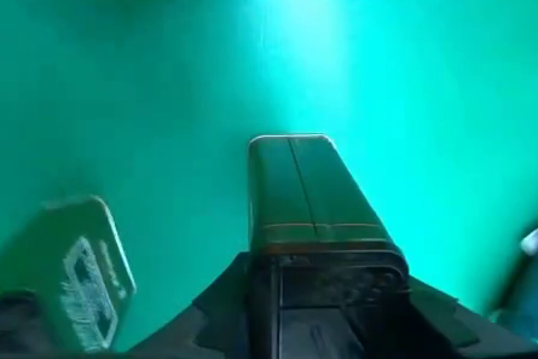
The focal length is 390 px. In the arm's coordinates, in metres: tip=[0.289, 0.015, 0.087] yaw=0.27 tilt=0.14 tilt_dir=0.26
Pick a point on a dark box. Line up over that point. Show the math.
Dark box: pixel (300, 196)
Going straight down, the gripper lands at: (310, 271)
Gap right in the image ≈ -0.003 m
Gap up in the image ≈ 0.022 m
Image right, in the arm's axes = (cos(yaw), sin(yaw)) = (cos(0.27), sin(0.27)) = (0.964, 0.267)
Image up, in the arm's axes = (-sin(yaw), cos(yaw)) = (-0.267, 0.964)
Move = gap right × image right + gap up × image up = -0.003 × (0.964, 0.267) + 0.022 × (-0.267, 0.964) = (-0.009, 0.020) m
Target = tip + move = (0.289, 0.015) + (-0.009, 0.020) = (0.280, 0.035) m
Length of the move = √((-0.009)² + 0.020²) = 0.022 m
Already lined up (within 0.02 m)? 0.022 ≥ 0.02, so no
